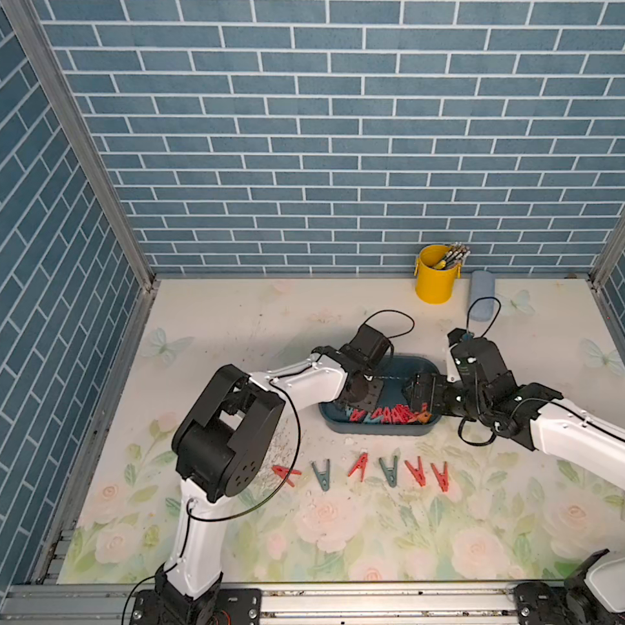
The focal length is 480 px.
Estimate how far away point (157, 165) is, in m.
1.022
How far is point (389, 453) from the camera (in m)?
0.932
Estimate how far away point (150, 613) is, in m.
0.747
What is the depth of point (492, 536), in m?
0.837
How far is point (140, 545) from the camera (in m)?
0.823
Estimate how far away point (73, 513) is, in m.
0.878
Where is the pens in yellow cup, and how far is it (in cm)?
(454, 257), 105.4 cm
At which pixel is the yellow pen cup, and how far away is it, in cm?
(435, 283), 114.8 cm
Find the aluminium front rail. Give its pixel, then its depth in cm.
(25, 618), 76.1 cm
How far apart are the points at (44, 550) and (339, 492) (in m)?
0.540
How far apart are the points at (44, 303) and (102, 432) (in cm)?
29.3
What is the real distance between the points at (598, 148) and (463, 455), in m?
0.697
